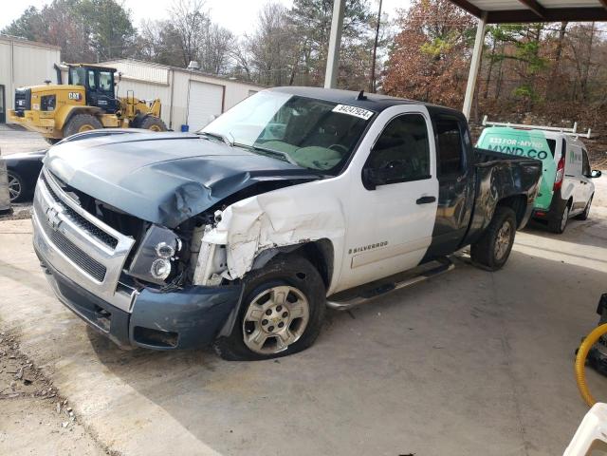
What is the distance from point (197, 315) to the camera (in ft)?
9.66

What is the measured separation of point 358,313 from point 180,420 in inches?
87.1

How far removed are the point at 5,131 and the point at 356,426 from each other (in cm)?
2492

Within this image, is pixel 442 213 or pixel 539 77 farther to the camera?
pixel 539 77

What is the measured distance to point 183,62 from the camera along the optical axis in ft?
173

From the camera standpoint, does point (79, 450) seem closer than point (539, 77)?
Yes

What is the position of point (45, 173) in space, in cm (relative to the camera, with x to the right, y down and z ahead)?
(-199, -42, 391)

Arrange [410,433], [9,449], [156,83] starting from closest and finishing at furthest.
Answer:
[9,449] < [410,433] < [156,83]

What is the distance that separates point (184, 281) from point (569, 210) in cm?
945

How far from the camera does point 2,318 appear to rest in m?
3.83

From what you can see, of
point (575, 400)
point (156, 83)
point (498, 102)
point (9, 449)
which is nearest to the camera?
point (9, 449)

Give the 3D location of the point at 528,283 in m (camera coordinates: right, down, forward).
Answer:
(2.86, 0.70, 6.42)

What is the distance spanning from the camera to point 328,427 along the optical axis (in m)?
2.97

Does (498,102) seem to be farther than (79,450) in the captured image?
Yes

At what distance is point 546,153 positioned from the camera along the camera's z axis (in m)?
9.27

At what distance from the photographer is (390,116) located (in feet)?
14.0

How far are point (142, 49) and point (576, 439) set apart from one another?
58927 millimetres

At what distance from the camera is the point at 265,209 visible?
3.12 m

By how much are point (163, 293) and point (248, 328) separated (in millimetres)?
743

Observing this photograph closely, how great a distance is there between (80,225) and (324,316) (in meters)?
2.02

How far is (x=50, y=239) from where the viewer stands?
11.3 feet

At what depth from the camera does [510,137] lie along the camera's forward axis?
964 cm

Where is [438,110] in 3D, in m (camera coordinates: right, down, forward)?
(1.33, -1.15, 4.99)
